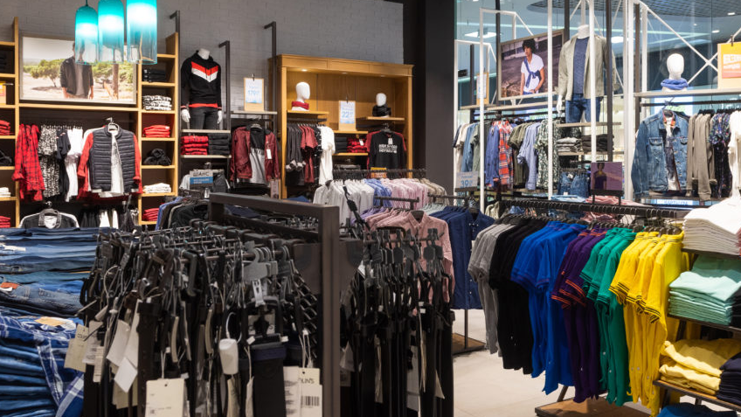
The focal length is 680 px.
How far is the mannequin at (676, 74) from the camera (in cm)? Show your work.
Edges: (674, 53), (674, 90)
Physical span ≈ 33.0 cm
Span in the image = 90 − 53 = 37 px
Distance = focal length × physical span ÷ span in the image = 680 × 33.0 ÷ 37 = 606.5 cm
